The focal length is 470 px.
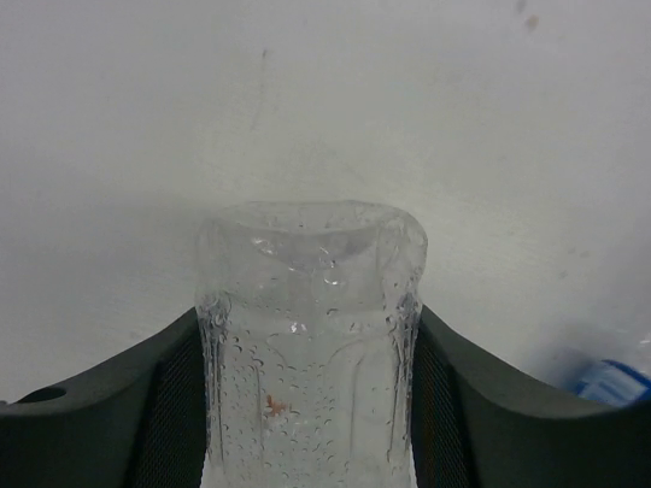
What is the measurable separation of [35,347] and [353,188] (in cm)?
18.3

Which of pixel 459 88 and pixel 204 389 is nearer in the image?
pixel 204 389

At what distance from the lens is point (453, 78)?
25.0 centimetres

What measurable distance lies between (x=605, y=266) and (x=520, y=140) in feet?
0.281

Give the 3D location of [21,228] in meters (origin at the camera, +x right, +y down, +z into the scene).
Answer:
(-0.154, -0.008, 0.239)

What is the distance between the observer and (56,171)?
0.784 ft

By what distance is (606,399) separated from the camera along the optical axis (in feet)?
0.698

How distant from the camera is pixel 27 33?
0.237 meters

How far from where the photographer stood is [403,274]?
9.74 inches

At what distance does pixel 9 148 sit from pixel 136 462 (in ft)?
0.677

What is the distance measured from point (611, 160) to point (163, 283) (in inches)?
9.91

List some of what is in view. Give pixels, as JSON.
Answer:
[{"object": "clear bottle", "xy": [305, 366]}]

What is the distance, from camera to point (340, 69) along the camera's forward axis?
24.6 centimetres

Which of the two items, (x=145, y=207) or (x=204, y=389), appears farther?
(x=145, y=207)

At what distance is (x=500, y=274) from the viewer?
254mm

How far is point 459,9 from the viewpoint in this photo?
249 mm

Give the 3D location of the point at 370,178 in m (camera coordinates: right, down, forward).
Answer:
(0.024, -0.034, 0.248)
